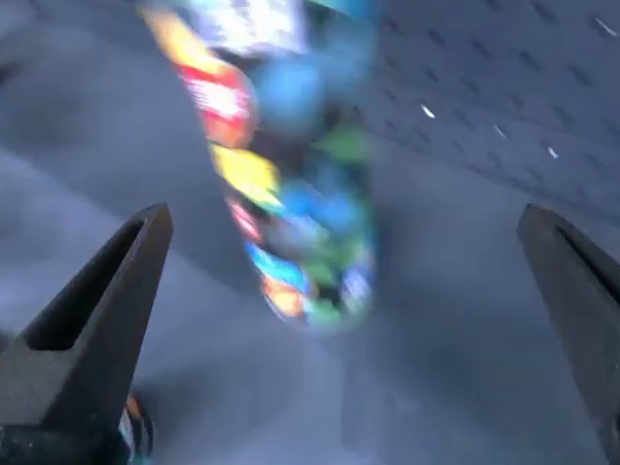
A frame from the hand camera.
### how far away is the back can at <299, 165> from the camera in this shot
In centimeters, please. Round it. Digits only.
16

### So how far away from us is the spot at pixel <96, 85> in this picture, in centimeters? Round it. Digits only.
40

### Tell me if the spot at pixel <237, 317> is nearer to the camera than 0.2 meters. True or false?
False

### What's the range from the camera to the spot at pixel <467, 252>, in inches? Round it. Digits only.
10

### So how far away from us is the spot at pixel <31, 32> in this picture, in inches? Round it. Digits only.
18

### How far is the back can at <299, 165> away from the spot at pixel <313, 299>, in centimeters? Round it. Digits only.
8

